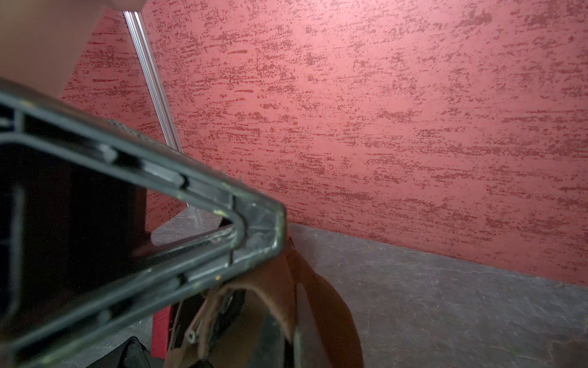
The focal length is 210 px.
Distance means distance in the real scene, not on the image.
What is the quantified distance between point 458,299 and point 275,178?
507mm

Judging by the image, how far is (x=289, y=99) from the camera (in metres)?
0.52

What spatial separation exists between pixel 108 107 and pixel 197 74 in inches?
10.77

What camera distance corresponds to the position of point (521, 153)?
0.37 m

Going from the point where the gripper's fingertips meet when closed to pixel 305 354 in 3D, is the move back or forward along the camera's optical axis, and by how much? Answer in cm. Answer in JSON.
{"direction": "back", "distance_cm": 3.1}

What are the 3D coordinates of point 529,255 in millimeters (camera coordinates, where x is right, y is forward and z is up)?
(500, 431, -148)

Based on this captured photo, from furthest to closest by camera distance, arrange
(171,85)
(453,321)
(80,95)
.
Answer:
(171,85) > (80,95) > (453,321)

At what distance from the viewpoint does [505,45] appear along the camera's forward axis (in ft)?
1.07

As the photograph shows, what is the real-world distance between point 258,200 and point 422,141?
0.47 metres

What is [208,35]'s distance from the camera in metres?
0.55

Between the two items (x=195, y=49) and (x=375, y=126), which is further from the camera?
(x=195, y=49)

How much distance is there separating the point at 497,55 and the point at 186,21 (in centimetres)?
69.1

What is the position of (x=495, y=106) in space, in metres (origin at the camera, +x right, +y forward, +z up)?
(0.359, 0.360, 0.119)

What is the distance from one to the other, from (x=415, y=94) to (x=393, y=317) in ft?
1.33

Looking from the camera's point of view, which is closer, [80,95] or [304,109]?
[304,109]

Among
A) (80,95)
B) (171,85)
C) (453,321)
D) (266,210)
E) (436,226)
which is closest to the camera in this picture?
(266,210)

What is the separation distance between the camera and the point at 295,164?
0.59 metres

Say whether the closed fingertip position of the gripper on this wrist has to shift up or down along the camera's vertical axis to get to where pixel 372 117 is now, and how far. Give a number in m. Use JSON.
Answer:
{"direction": "up", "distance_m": 0.178}

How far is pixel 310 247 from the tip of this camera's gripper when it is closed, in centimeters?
49.9

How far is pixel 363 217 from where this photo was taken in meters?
0.57

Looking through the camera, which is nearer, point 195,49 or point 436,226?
point 436,226

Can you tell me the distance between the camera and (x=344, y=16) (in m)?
0.40

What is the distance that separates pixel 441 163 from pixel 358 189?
0.18 meters

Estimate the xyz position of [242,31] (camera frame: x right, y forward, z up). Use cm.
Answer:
(-11.6, 50.0, 33.6)

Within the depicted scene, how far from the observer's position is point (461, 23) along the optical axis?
1.104ft

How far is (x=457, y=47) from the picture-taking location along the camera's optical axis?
0.35m

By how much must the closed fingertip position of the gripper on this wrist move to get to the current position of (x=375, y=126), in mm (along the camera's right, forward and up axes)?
(182, 361, 162)
